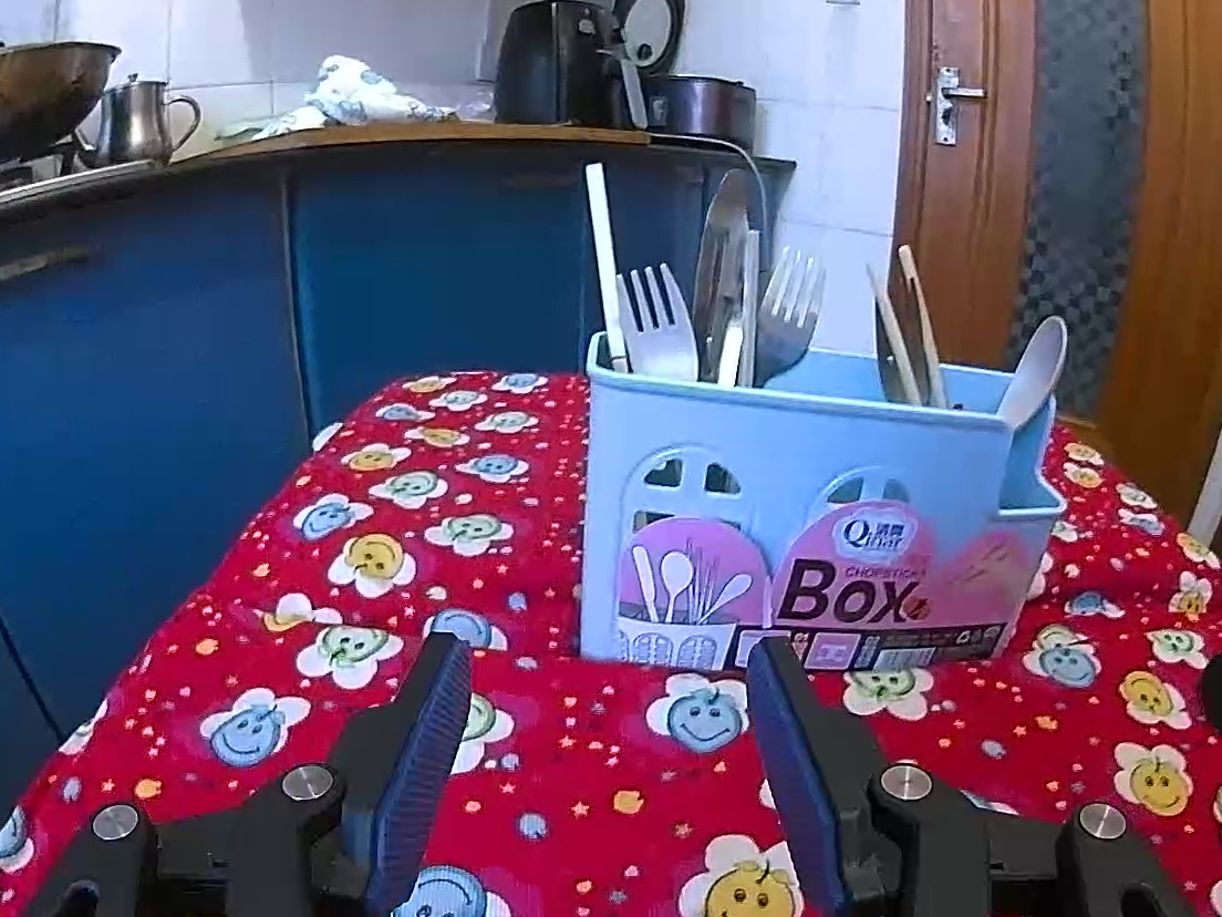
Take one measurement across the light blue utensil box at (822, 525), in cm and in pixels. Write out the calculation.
Physical size ≈ 12.5 cm
Opposite edges: (821, 350), (823, 668)
Apparent size = √((823 − 821)² + (668 − 350)²) = 318 px
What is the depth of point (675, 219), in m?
1.159
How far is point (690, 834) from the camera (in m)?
0.182
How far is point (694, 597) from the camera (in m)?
0.234
